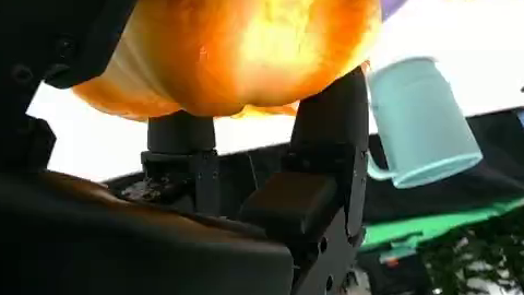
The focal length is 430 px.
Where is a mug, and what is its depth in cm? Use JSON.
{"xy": [429, 145], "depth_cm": 34.0}
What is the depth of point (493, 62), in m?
0.42
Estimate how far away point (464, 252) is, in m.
3.75
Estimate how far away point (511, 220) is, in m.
3.68
